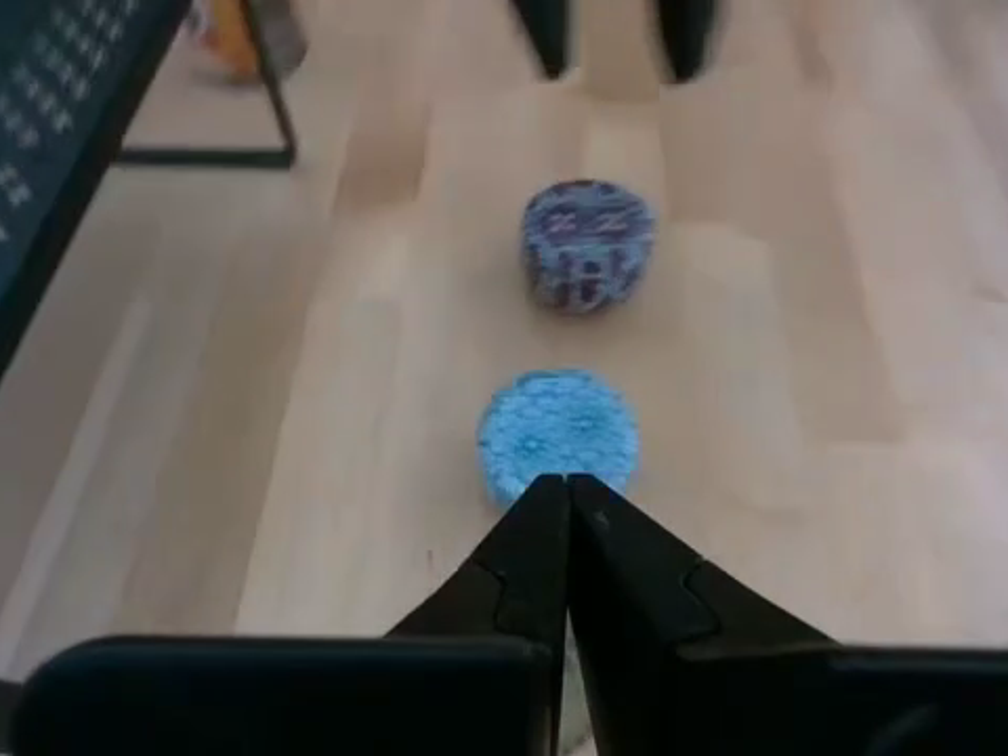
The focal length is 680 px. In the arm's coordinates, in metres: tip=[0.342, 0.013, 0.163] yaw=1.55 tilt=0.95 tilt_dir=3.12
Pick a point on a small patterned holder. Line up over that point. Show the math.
Small patterned holder: pixel (586, 219)
Where the gripper would land: (528, 697)
Gap right in the image ≈ 0.030 m
Gap up in the image ≈ 0.198 m
Image right, in the arm's axes = (cos(yaw), sin(yaw)) = (cos(1.55), sin(1.55)) = (0.021, 1.000)
Image up, in the arm's axes = (-sin(yaw), cos(yaw)) = (-1.000, 0.021)
Move = gap right × image right + gap up × image up = 0.030 × (0.021, 1.000) + 0.198 × (-1.000, 0.021) = (-0.197, 0.034) m
New position = tip + move = (0.342, 0.013) + (-0.197, 0.034) = (0.145, 0.047) m
Length of the move = √((-0.197)² + 0.034²) = 0.200 m
Lined up before the move (within 0.02 m)? 0.200 ≥ 0.02, so no
